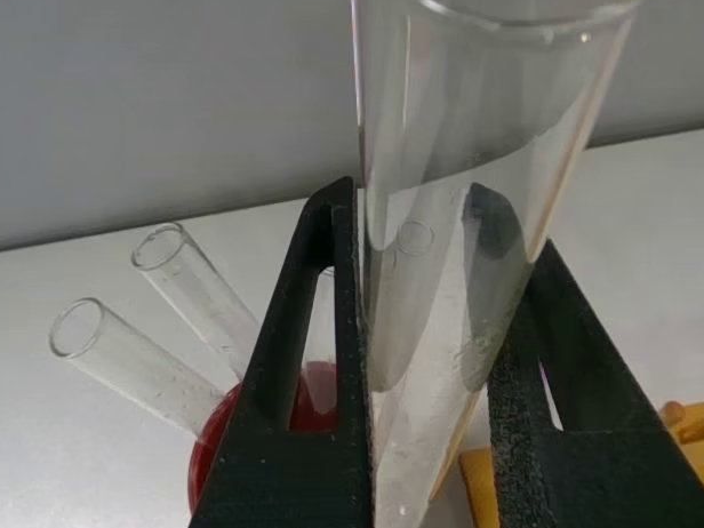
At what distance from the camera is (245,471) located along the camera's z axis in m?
0.078

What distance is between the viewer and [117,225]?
0.414 m

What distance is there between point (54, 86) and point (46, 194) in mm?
81

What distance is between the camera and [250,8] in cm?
30.1

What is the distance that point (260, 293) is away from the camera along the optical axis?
389 millimetres

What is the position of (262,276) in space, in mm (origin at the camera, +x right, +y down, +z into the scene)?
(-48, 6, 394)

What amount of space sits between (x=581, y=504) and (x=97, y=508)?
0.317 meters

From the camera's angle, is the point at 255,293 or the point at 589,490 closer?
the point at 589,490

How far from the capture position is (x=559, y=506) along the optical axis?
0.240 feet

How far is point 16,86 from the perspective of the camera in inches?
12.35

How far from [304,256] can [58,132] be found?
0.271 metres

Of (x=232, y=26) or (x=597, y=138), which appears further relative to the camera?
(x=597, y=138)

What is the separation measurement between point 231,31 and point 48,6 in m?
0.073

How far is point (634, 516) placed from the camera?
72 millimetres

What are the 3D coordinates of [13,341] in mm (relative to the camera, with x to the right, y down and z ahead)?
(-176, 40, 384)

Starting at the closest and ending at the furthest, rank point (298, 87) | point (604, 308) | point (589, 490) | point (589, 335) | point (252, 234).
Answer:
point (589, 490) < point (589, 335) < point (298, 87) < point (604, 308) < point (252, 234)

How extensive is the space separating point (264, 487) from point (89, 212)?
0.353 m

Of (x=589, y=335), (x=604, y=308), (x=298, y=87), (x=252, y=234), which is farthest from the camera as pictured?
(x=252, y=234)

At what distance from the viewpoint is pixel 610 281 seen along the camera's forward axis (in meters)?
0.384

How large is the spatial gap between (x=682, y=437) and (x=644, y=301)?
4.31 inches

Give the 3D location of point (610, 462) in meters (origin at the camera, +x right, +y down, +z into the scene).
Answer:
(0.027, 0.020, 0.077)

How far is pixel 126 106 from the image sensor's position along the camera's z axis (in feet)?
1.107

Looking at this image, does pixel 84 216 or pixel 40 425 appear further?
pixel 84 216
